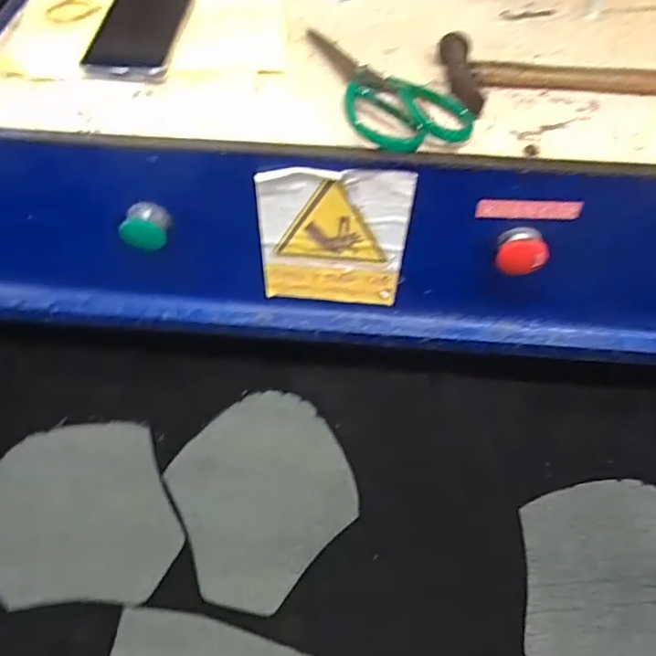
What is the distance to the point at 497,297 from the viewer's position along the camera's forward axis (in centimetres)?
56.4

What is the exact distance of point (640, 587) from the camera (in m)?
0.56

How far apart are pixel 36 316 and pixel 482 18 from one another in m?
0.55

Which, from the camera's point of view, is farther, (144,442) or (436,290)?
(144,442)

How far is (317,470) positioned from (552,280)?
30.5cm

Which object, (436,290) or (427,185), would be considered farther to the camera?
(436,290)

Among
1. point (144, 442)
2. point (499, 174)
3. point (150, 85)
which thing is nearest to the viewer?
point (499, 174)

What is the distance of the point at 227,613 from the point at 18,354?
0.36 m

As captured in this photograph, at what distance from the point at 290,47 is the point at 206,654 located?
57.1cm

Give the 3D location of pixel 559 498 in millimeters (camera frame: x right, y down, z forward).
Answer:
(240, 176, 595)

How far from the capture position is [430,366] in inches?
26.59

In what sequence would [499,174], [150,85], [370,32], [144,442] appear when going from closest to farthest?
[499,174], [150,85], [370,32], [144,442]

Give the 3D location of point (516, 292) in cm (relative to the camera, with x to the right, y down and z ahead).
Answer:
(18.3, -3.4, 55.8)

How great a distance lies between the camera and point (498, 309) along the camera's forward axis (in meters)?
0.57

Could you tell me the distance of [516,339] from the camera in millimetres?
584

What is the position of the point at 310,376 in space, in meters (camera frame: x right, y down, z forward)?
(-0.021, 0.059, 0.691)

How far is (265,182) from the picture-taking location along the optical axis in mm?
465

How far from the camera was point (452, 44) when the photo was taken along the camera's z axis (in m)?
0.51

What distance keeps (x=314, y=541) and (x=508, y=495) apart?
0.22 m

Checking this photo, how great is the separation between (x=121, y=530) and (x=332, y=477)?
0.727 ft

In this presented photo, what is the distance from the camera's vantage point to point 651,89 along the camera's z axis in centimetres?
50.2

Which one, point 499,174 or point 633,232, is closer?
point 499,174

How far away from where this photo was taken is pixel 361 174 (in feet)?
1.48
